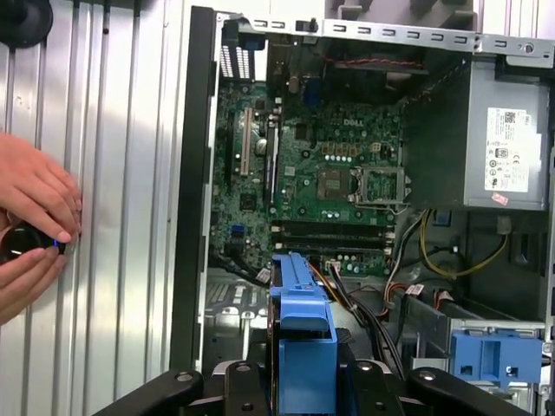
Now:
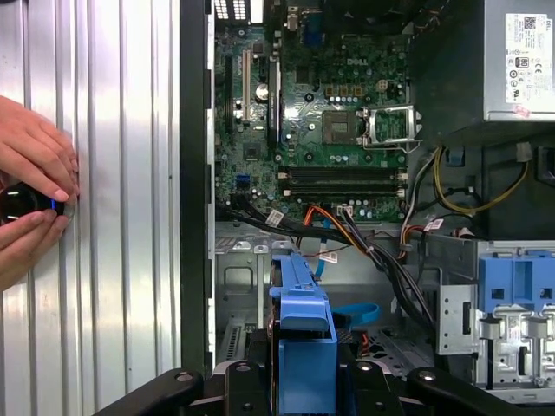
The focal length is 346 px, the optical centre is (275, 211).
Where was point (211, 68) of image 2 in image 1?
[211, 145]
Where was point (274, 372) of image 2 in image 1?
on the gripper
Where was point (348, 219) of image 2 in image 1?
[334, 275]
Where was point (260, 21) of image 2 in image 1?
[263, 79]
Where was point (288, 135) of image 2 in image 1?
[283, 189]
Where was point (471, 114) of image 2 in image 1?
[454, 195]
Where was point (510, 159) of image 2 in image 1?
[492, 227]
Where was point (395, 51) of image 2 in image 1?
[390, 115]
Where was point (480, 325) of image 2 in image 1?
hidden
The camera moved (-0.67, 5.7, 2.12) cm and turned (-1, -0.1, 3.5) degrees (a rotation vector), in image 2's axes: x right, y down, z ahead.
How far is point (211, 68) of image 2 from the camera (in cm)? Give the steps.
Same point in image 1: (211, 145)
Lens distortion: small
Without the rotation = (211, 145) rotated by (1, 0.1, -3.5) degrees = (207, 143)
Parallax in y = 143 - 68 = 75 px
Pixels from centre = 143 - 211 = -68 px
Depth = (focal length * move down - pixels from centre * move ahead) / parallax = (346 * 5.7 - (-68) * 2.12) / 75 = (1972.2 - (-144.16)) / 75 = 2116.36 / 75 = 28.2 cm
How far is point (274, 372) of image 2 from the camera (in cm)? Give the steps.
Same point in image 1: it moves with the camera, so can't triangulate
Depth ≈ 12.8 cm
